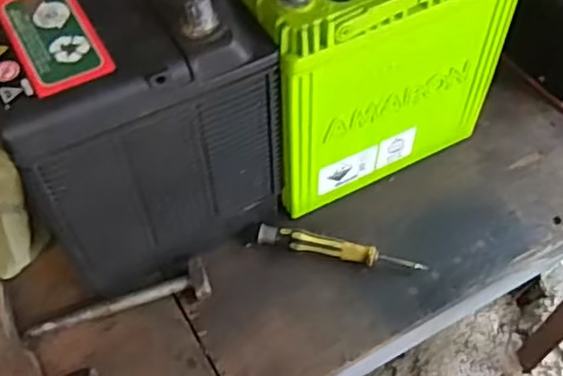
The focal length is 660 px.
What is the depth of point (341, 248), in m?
0.530
